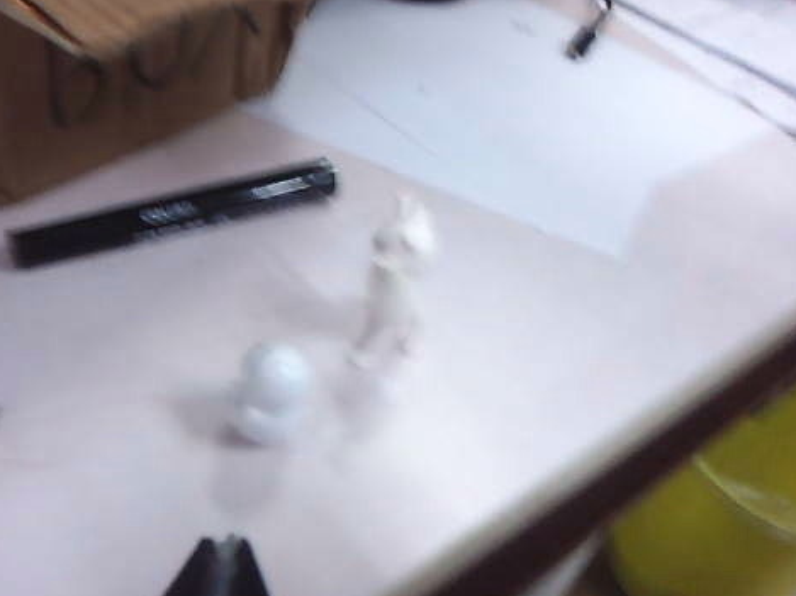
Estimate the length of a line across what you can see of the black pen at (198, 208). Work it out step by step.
True size ≈ 14.0 cm
Endpoints: (9, 252), (338, 177)
Apparent size = √((338 - 9)² + (252 - 177)²) = 337 px
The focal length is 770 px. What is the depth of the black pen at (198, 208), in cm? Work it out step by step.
Distance = focal length · true size / apparent size = 770 · 14.0 / 337 = 32.0 cm
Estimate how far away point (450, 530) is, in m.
0.228
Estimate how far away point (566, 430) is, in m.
0.261
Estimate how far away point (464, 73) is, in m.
0.460
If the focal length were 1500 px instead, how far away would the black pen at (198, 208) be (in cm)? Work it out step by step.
Distance = focal length · true size / apparent size = 1500 · 14.0 / 337 = 62.3 cm
